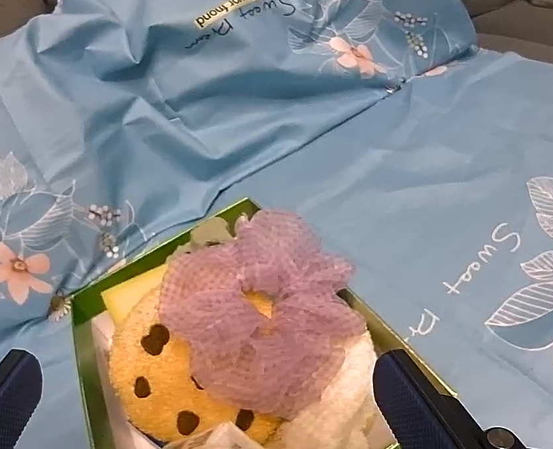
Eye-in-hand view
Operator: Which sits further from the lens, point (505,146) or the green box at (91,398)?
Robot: Point (505,146).
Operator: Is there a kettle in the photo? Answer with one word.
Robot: No
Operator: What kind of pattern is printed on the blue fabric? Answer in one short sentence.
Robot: The blue fabric is printed with flowers, leaves and some lettering.
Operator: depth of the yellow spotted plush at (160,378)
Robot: 229 millimetres.
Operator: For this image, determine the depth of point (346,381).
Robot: 214 millimetres.
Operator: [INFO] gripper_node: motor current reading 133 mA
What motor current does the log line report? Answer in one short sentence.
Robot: The log line reports a motor current of 133 mA.
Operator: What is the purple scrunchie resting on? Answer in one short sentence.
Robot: The purple scrunchie is resting on top of the fuzzy items in the green box.
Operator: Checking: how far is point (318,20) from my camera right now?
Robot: 498 millimetres.
